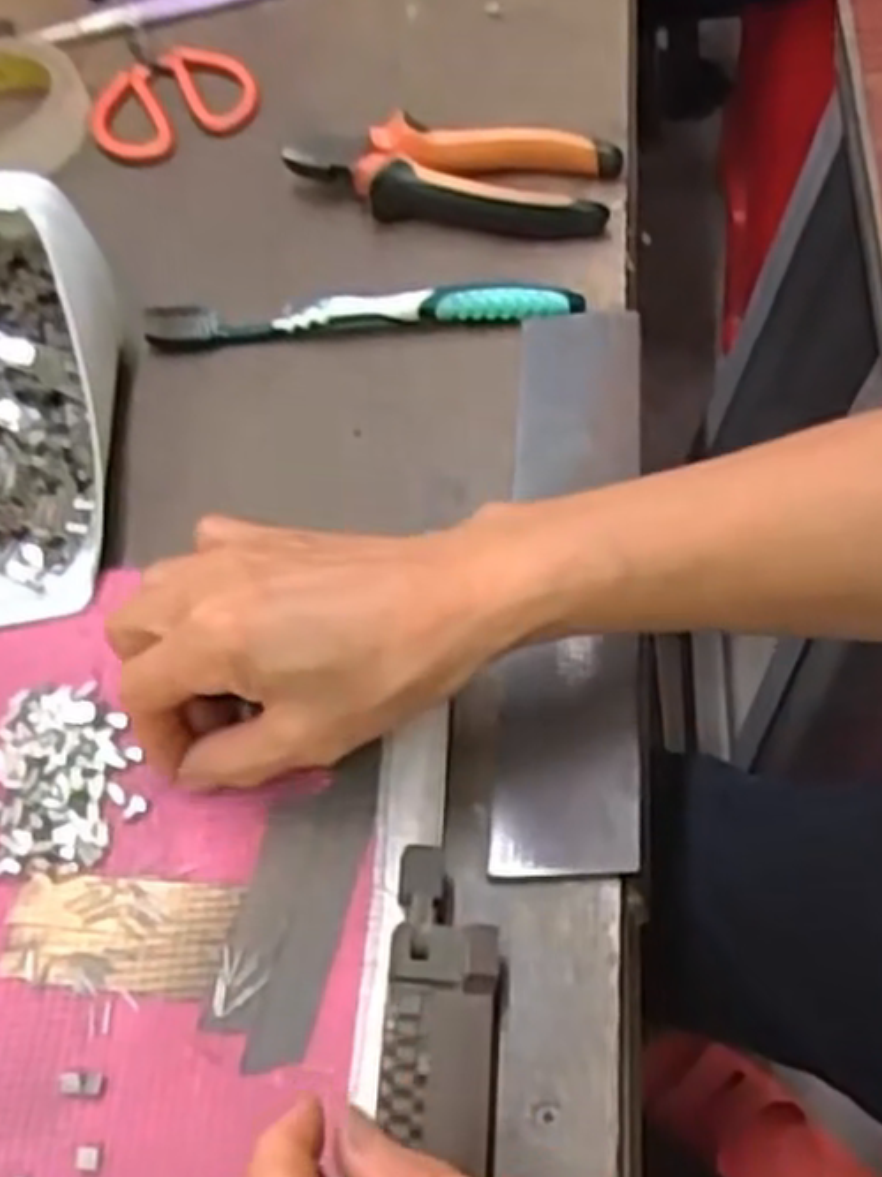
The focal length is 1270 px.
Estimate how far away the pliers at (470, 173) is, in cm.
57.4
